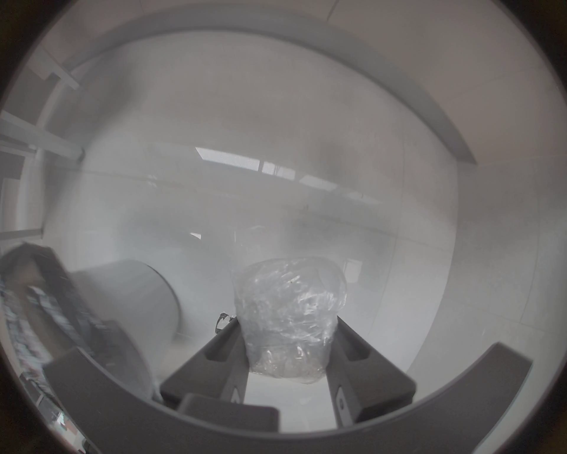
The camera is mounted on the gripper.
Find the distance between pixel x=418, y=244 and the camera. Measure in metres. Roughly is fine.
0.39 metres.

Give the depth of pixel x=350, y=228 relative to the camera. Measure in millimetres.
322 millimetres.

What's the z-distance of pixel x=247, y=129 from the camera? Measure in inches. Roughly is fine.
10 inches.

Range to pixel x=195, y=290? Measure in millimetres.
258 millimetres.

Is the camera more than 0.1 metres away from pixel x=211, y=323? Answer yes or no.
Yes.

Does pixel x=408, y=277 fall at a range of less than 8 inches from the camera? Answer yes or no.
No.

